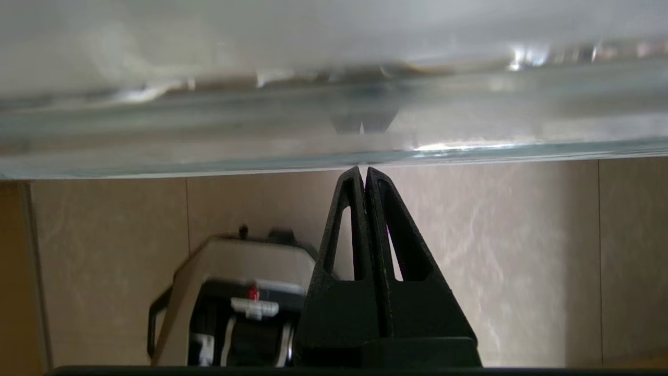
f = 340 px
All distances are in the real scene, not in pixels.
The direct distance between the spot at pixel (93, 231) and the spot at pixel (170, 216) works out to 0.32 m.
Of the spot at pixel (629, 239) and the spot at pixel (170, 216), the more distant from the viewpoint is the spot at pixel (170, 216).
Of the spot at pixel (109, 264) and the spot at pixel (469, 241), the camera is farther from the spot at pixel (109, 264).
Measured point to point, the spot at pixel (109, 264) and the spot at pixel (629, 239) are 1.66 m apart.
The depth at the spot at pixel (112, 271) is 1.22 m.
